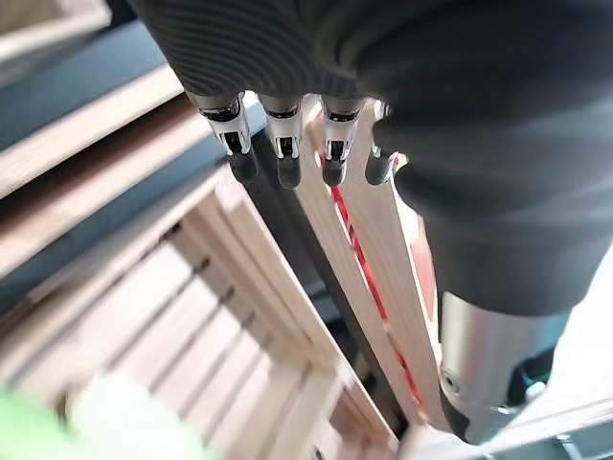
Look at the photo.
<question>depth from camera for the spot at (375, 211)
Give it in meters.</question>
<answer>around 0.367 meters</answer>
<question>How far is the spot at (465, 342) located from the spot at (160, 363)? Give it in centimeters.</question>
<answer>around 47.7 centimeters</answer>
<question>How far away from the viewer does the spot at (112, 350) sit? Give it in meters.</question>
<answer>around 0.389 meters</answer>
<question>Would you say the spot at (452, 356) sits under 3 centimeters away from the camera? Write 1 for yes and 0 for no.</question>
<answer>0</answer>
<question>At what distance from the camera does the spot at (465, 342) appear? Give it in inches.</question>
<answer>around 2.7 inches</answer>
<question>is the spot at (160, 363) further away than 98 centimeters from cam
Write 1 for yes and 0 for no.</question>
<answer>0</answer>
